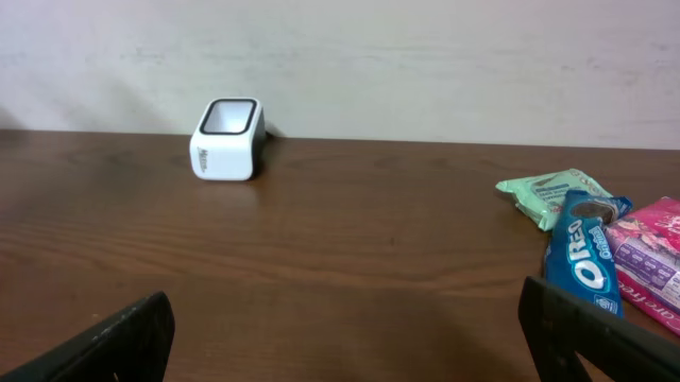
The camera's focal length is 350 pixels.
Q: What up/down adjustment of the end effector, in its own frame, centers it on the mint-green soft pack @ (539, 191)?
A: Down by 100 mm
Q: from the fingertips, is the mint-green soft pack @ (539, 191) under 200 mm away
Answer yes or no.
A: No
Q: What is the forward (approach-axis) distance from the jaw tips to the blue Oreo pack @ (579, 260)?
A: Roughly 179 mm
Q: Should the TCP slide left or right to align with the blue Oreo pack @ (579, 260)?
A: Right
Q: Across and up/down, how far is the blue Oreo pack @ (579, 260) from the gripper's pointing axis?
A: Right by 214 mm, down by 112 mm
